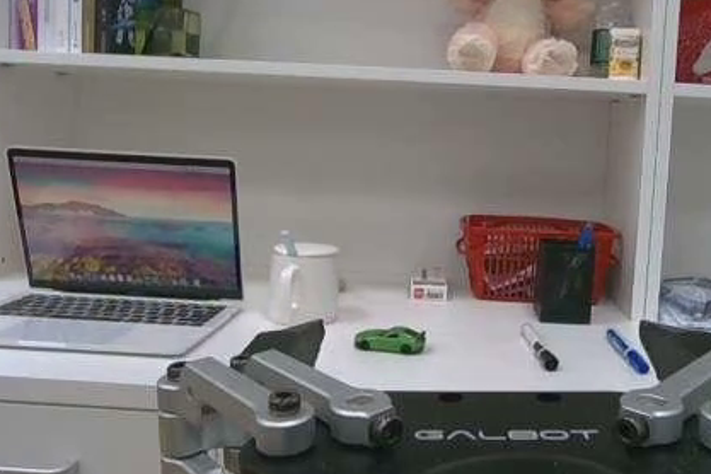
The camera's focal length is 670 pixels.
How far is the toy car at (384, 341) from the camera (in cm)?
78.5
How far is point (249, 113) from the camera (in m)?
1.185
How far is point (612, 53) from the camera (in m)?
0.985
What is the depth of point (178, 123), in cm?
118.8
